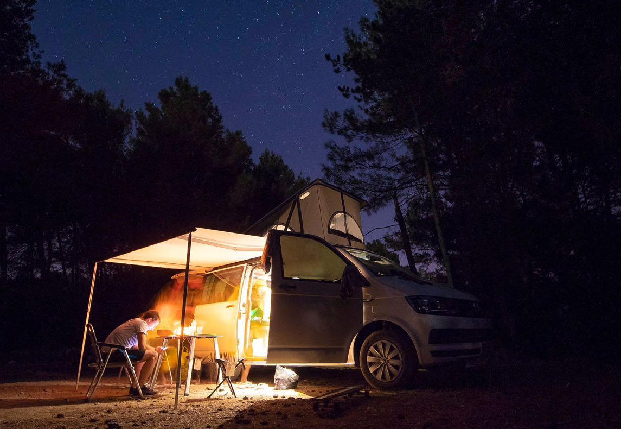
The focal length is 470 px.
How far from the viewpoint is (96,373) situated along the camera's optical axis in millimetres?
5876

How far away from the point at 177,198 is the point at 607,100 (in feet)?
45.0

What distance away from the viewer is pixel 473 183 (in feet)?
36.4

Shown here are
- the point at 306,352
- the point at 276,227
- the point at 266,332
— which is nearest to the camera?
the point at 306,352

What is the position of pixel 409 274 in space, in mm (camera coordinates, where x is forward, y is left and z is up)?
(6679, -1411, -855)

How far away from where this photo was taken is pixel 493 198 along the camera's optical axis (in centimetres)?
1111

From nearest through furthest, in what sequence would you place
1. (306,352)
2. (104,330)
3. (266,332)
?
(306,352) → (266,332) → (104,330)

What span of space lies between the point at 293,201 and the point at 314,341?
13.2 feet

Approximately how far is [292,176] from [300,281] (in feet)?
55.0

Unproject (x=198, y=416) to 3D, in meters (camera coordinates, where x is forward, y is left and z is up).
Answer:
(4.54, 1.08, -1.95)

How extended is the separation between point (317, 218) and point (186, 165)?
9.91 metres

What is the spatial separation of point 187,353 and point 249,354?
1417mm

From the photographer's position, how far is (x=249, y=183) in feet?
63.4

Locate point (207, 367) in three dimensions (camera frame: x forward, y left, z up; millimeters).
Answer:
(8162, 1772, -2643)

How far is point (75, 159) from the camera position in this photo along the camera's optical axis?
57.0 ft

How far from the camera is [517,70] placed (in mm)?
8409

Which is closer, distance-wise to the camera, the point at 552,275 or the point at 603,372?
the point at 603,372

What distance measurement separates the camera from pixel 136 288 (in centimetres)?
1598

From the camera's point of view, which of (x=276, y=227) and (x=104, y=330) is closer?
(x=276, y=227)

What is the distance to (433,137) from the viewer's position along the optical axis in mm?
14572

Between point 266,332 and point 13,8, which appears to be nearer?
point 266,332

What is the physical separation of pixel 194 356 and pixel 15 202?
11.0m

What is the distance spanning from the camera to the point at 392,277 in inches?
240
